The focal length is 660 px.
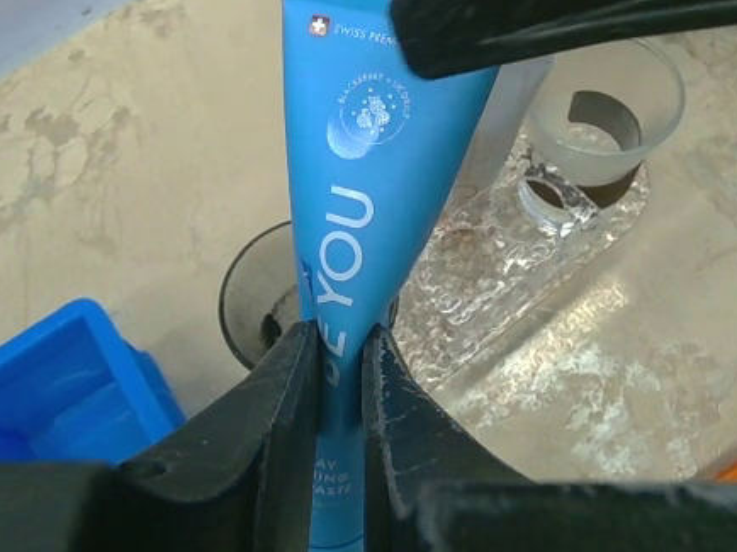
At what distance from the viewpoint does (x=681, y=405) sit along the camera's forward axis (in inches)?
14.86

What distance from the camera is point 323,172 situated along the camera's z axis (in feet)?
0.42

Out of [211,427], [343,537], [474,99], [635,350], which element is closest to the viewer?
[211,427]

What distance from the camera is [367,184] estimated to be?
4.96 inches

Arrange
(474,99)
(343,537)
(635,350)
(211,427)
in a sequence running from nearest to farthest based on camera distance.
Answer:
(211,427) < (474,99) < (343,537) < (635,350)

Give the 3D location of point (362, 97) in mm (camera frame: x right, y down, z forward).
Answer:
(-1, -34, 124)

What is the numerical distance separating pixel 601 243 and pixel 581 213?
0.288 ft

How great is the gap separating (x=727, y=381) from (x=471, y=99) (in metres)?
0.33

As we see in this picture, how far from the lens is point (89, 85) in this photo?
51.4 cm

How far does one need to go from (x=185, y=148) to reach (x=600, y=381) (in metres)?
0.32

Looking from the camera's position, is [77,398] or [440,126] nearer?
[440,126]

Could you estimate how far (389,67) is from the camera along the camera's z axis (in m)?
0.12

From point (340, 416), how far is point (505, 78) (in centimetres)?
19.8

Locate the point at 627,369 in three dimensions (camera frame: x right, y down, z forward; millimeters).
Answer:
(152, 54, 388)

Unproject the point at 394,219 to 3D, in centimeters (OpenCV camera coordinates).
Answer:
(0.5, -1.1, 12.6)

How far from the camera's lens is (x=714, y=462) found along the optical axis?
36.4cm

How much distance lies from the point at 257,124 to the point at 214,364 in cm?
18.0

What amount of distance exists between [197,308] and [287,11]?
326 mm

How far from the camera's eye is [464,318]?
38.7cm

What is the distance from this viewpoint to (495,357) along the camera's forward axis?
1.307 feet

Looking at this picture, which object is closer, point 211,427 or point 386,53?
point 211,427

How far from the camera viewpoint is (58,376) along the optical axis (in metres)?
0.37

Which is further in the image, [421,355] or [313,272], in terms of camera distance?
[421,355]
